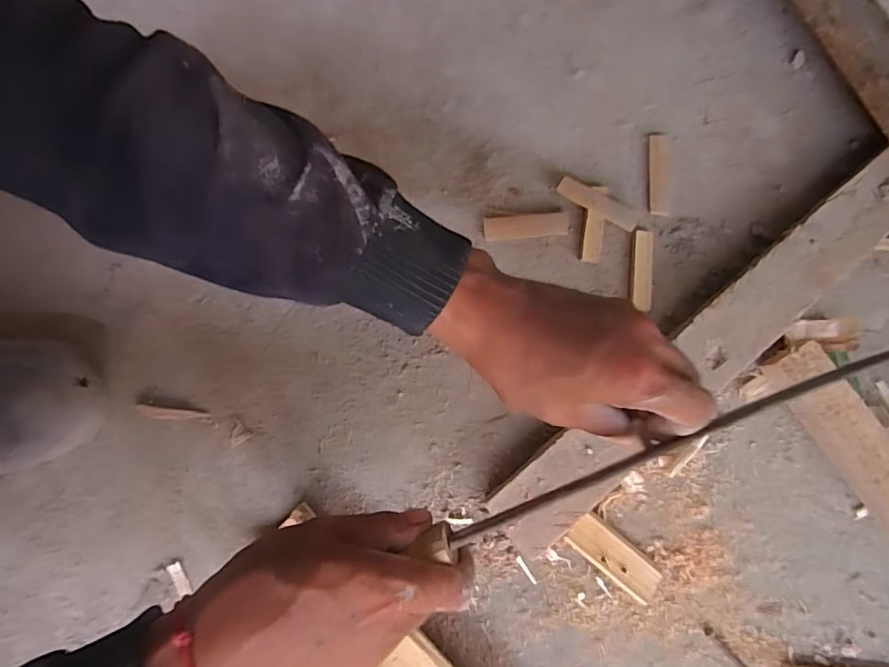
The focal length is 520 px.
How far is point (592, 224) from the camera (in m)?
0.457
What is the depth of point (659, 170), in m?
0.462
